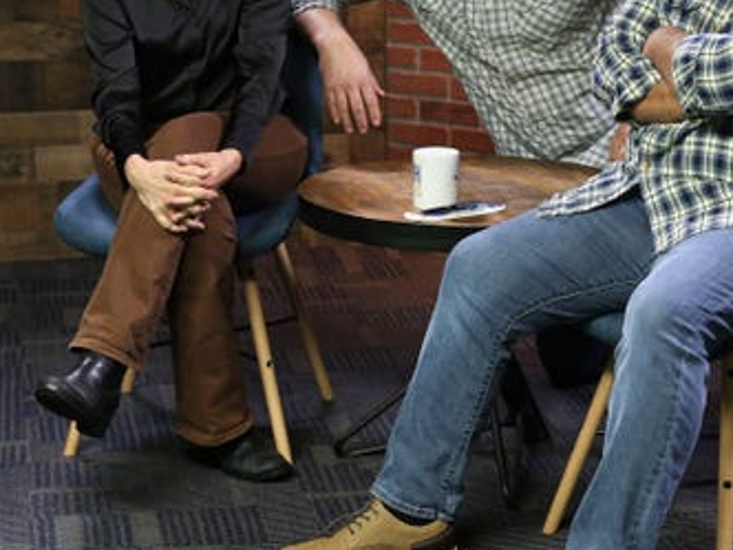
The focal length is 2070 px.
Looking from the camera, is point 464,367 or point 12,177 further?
point 12,177

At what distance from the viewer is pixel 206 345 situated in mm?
3972

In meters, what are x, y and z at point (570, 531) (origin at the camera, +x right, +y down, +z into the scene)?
(0.34, 0.42, 3.42)

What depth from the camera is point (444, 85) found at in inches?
225

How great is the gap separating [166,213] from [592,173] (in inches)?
32.7

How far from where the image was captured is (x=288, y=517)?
384 centimetres

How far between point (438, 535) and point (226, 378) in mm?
655

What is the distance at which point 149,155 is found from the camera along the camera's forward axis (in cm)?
405

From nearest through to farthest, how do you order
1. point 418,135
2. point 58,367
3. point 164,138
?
1. point 164,138
2. point 58,367
3. point 418,135

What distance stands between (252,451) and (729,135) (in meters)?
1.19

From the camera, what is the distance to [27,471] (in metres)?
4.10

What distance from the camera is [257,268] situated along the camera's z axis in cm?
554

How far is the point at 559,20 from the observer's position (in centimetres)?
419

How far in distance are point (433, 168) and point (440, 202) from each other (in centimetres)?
6

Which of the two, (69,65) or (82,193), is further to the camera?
(69,65)

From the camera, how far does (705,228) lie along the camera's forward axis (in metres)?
3.38

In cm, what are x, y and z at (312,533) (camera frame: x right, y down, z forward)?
(-10, 47, 376)

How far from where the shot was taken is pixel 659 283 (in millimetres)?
3228

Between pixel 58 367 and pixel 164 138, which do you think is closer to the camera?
pixel 164 138

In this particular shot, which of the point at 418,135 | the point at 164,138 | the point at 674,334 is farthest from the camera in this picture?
the point at 418,135

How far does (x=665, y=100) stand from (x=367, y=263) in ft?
7.47

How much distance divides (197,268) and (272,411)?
0.38 metres

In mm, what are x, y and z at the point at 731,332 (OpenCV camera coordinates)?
(578, 91, 3257)
